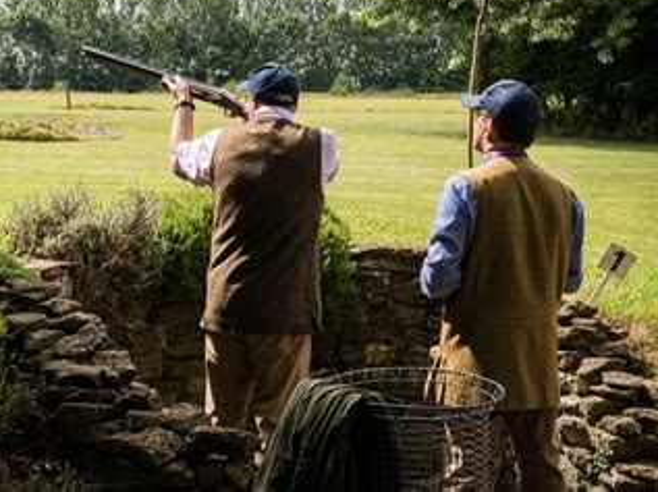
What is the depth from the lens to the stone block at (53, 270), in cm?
574.0
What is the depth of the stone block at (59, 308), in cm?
474.2
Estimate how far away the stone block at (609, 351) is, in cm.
611.3
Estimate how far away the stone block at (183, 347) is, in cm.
671.9
